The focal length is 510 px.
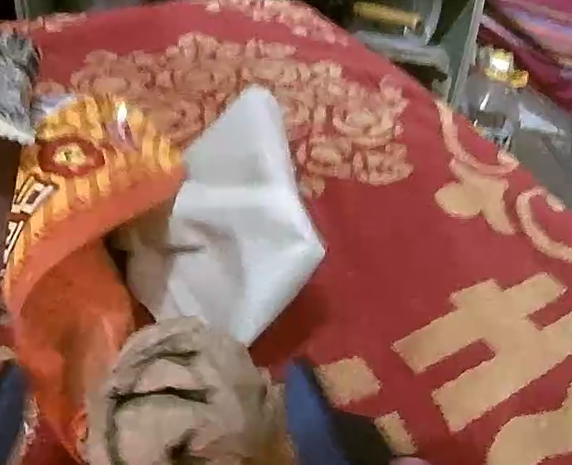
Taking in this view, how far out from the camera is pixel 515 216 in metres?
0.247

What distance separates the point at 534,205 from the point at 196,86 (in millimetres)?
207

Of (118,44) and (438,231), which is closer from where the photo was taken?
(438,231)

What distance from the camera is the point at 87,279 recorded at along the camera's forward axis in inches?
5.26

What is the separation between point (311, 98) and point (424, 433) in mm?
212

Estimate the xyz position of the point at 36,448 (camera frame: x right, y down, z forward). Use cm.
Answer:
(-6.8, 6.3, 12.4)

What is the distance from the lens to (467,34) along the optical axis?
77.5cm

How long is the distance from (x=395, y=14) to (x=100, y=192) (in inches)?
25.26

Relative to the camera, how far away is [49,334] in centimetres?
11.8

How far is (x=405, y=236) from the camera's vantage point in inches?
8.79

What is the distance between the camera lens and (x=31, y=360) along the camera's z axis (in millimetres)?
112

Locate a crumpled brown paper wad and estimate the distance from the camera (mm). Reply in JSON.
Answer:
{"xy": [186, 420], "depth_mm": 99}

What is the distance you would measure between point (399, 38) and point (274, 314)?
80.6 centimetres

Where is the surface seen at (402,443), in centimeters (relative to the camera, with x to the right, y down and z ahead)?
(3.9, 6.4, 14.9)

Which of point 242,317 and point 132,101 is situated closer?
point 242,317

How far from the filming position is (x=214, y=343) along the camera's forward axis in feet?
0.363

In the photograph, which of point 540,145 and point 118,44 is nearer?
point 118,44

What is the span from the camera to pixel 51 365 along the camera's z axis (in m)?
0.118
